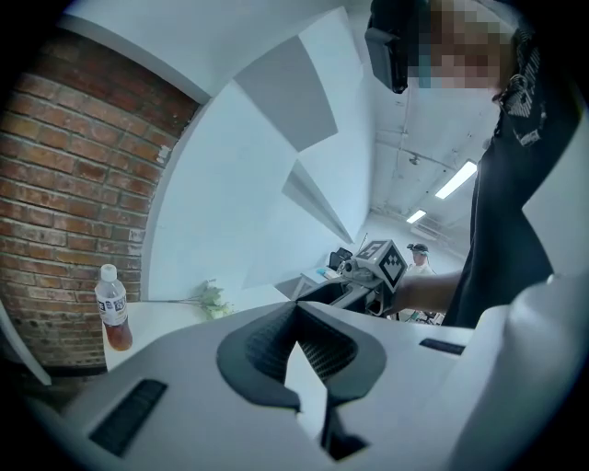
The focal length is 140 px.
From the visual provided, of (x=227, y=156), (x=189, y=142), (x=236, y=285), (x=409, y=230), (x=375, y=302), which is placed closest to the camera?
(x=375, y=302)

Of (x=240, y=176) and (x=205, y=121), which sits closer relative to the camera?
(x=205, y=121)

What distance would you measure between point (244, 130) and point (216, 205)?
252 mm

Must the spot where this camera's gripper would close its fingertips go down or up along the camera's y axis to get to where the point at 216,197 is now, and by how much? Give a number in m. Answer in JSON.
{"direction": "up", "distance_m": 0.163}

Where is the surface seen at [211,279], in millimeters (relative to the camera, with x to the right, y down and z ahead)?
(-295, 162, 446)

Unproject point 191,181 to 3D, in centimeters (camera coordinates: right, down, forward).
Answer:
(-26.2, -13.7, 30.0)

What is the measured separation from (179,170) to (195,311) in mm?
417

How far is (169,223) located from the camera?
284mm

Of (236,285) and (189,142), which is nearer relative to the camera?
(189,142)

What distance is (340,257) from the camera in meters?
2.005

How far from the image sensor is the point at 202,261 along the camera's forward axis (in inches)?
15.78

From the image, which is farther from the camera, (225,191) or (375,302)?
(225,191)

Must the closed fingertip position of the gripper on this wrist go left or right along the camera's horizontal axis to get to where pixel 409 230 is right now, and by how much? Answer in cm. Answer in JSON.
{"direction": "right", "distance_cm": 322.8}

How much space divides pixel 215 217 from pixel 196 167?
0.155 m

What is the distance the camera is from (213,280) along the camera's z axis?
0.453 metres

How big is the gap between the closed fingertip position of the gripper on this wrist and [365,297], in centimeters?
13.0

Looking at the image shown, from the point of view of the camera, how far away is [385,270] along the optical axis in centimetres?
18.9

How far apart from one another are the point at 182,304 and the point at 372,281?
532 millimetres

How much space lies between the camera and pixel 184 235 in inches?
12.87

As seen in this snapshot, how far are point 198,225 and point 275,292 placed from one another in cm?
56.5

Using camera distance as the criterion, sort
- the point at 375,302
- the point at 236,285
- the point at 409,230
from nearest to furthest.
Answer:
the point at 375,302 < the point at 236,285 < the point at 409,230

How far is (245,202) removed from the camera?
1.537 ft

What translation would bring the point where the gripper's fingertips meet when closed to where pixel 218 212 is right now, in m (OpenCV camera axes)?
(-0.239, -0.120, 0.287)

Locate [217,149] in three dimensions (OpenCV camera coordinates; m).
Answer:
(-0.211, -0.238, 0.324)

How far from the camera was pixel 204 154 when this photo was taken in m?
0.302

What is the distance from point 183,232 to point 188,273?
0.139 meters

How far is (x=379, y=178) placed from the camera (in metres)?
2.567
